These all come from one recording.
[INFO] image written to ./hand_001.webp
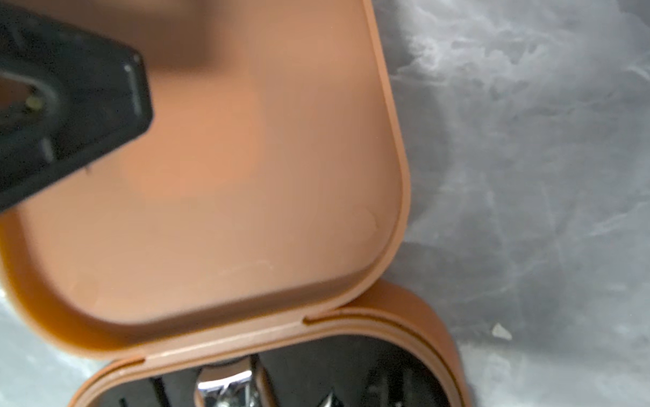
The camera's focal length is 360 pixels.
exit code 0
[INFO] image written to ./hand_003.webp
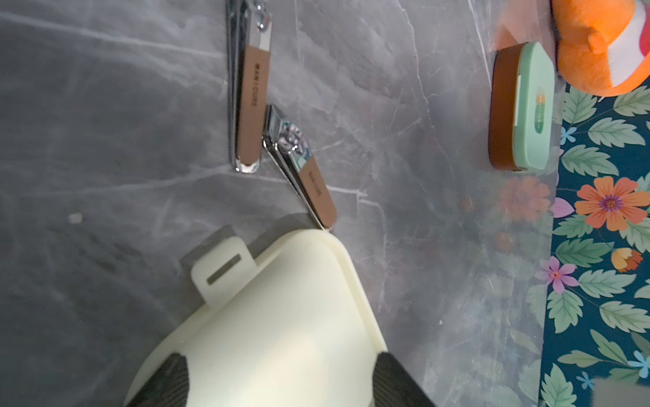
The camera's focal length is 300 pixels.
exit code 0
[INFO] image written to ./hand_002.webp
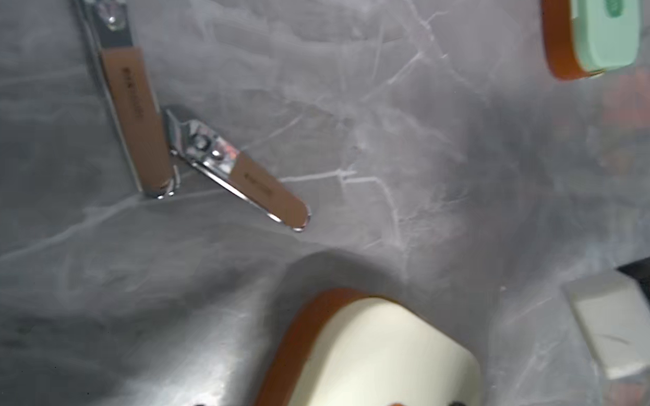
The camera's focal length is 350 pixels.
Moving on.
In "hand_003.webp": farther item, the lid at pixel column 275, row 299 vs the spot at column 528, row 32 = The spot at column 528, row 32.
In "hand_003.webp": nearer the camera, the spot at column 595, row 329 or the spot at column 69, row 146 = The spot at column 69, row 146.
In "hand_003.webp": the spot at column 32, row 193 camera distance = 6.5 cm.
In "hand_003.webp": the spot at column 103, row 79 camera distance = 7.5 cm.
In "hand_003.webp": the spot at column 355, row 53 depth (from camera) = 15.2 cm.
